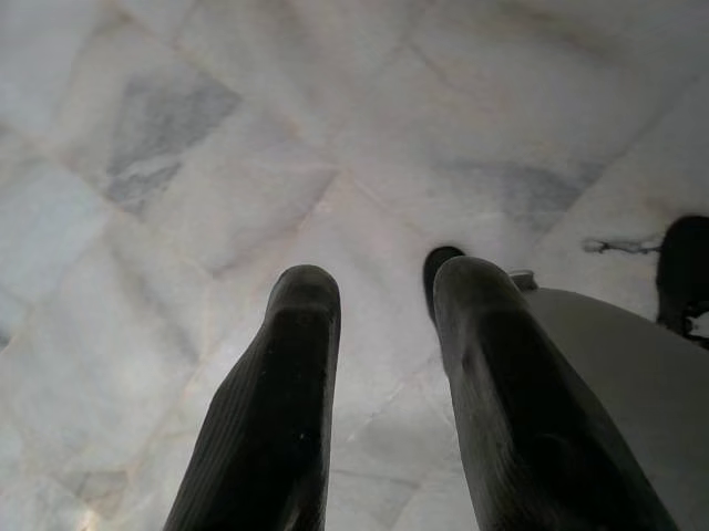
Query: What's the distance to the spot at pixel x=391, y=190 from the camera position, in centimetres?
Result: 61.5
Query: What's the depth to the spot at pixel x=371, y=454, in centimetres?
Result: 65.1
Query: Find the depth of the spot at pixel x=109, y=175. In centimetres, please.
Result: 67.6
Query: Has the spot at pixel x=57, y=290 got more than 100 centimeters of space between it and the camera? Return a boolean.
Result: False
